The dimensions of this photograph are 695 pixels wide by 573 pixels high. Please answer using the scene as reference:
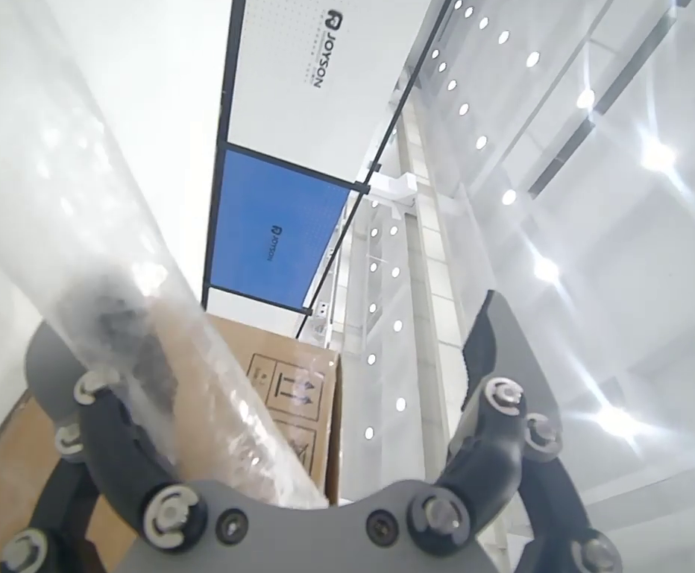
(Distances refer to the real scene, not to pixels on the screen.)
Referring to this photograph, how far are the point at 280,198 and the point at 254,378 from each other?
2557 millimetres

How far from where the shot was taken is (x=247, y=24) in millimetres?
1852

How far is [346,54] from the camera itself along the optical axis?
1.955 metres

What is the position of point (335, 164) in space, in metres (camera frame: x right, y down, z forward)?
(-0.077, -0.838, 2.423)

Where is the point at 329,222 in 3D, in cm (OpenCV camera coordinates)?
(-14.0, -49.8, 276.2)

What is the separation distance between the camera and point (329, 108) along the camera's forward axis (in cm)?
216.3

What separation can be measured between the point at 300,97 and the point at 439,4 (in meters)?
0.881

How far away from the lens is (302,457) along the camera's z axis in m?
0.194

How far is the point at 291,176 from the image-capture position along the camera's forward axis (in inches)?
98.23

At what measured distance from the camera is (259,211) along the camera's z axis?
271.9 cm

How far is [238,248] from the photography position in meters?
2.986

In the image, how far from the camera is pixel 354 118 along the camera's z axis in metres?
2.205

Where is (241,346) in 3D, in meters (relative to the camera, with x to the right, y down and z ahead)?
(-0.069, 0.039, 0.229)

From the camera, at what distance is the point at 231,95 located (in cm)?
211.4

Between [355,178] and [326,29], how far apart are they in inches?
35.95

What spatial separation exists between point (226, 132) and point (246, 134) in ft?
0.456
